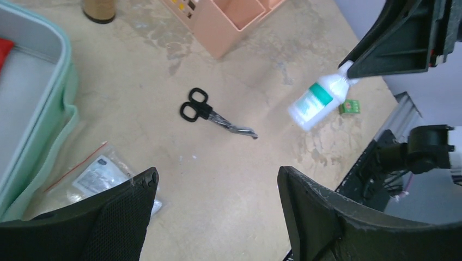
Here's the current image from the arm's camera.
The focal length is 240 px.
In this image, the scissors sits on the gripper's left.
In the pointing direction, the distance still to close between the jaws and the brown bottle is 27cm.
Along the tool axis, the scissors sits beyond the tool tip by 21cm.
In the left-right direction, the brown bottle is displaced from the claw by 19cm to the left.
